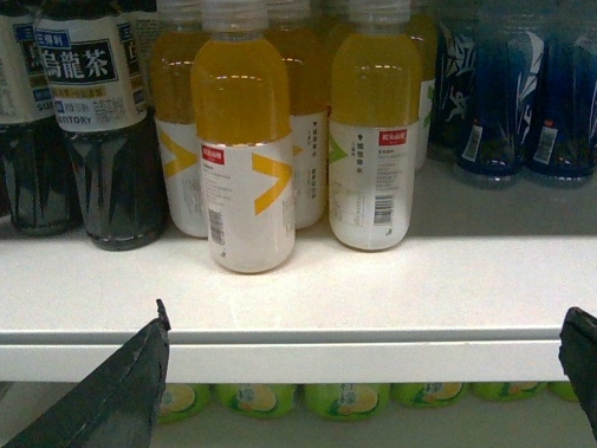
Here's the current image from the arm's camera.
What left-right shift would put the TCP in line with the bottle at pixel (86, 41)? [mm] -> 163 to the left
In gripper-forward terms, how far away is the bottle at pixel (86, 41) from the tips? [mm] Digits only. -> 243
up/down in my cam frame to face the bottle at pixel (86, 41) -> up
